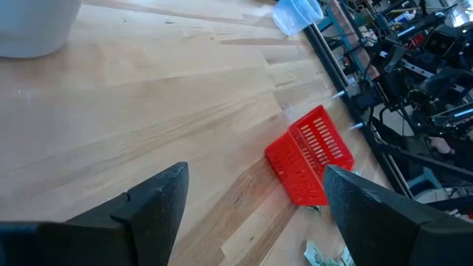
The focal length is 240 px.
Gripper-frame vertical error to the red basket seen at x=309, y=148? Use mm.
108 down
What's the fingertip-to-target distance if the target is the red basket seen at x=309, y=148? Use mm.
328
